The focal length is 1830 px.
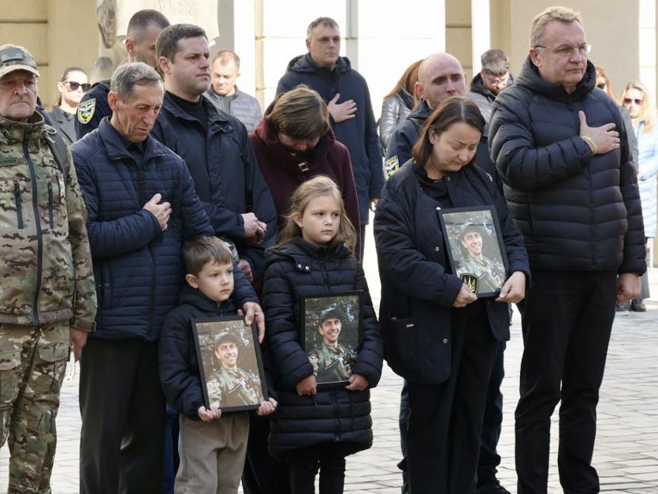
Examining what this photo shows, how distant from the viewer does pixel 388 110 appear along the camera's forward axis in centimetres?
1140

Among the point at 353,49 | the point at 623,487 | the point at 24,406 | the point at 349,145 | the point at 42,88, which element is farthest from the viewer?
the point at 42,88

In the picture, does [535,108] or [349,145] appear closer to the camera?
[535,108]

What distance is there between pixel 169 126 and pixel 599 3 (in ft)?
50.7

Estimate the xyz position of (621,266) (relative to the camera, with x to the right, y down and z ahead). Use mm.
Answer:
(1119, 74, 6984)

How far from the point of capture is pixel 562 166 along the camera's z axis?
22.0 ft

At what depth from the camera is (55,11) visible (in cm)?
2010

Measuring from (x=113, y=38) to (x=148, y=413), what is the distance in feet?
29.4

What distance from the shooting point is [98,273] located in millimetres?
6272

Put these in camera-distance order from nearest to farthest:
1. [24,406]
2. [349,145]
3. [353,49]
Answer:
[24,406]
[349,145]
[353,49]

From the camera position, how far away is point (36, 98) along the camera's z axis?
603 centimetres

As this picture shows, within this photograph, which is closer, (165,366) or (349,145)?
(165,366)

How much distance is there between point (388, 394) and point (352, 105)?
1.69 metres

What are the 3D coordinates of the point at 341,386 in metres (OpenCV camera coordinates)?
(0.04, 0.49, 6.43)

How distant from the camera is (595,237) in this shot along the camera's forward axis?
6.81m

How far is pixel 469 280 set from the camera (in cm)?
658

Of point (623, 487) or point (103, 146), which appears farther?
point (623, 487)

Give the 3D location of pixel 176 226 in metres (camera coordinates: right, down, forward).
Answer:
(-0.53, -0.07, 6.39)

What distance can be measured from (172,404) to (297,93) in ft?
4.68

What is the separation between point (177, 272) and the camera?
20.9 ft

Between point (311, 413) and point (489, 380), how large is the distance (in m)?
1.07

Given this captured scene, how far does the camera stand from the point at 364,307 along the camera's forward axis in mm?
6527

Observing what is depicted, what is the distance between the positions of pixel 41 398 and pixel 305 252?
44.7 inches
